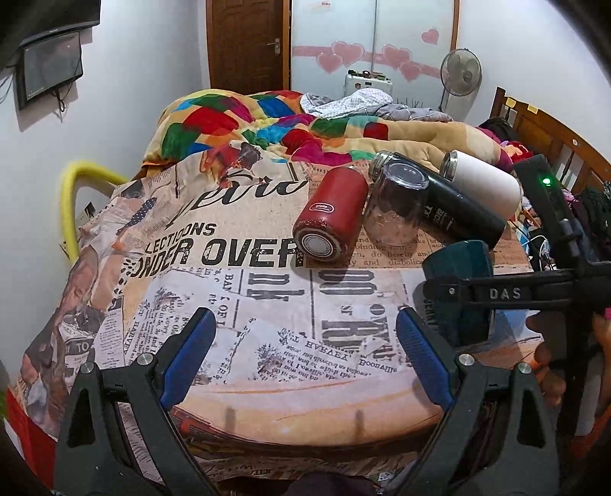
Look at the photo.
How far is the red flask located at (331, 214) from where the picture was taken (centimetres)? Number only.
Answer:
21.7
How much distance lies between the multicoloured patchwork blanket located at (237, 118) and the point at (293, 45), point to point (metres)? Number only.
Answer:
1.497
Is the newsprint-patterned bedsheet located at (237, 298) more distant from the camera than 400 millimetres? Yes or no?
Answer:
No.
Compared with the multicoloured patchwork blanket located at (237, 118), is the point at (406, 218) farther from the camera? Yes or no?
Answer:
No.
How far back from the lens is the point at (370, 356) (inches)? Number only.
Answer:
7.3
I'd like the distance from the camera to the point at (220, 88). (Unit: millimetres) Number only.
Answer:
2159
